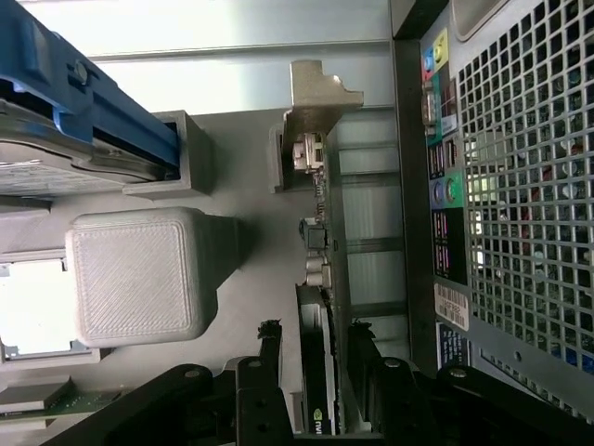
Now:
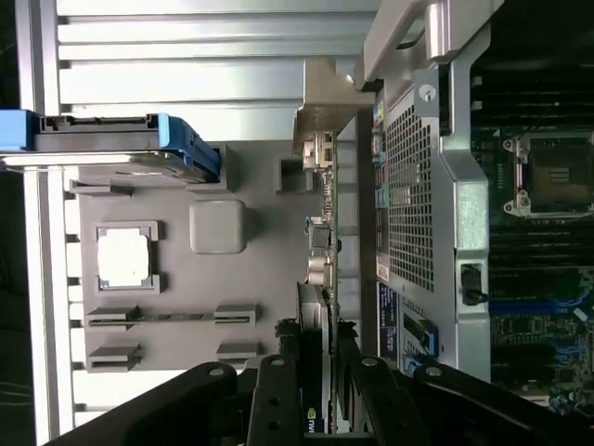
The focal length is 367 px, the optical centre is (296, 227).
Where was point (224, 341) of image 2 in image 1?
hidden
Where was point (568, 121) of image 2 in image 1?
out of view
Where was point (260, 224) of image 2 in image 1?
[252, 242]
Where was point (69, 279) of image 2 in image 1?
out of view
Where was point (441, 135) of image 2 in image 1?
out of view
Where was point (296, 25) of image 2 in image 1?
out of view
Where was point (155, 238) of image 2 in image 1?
hidden
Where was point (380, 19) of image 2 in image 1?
out of view
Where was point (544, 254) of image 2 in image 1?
out of view
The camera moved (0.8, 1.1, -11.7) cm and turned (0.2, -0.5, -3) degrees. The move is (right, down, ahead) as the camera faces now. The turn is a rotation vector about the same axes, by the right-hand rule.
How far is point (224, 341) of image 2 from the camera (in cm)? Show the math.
Match in image 1: hidden, so can't triangulate
Depth by eye ~ 32.9 cm
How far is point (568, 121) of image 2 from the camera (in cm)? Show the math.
Match in image 1: out of view, so can't triangulate
Depth by eye ~ 32.0 cm
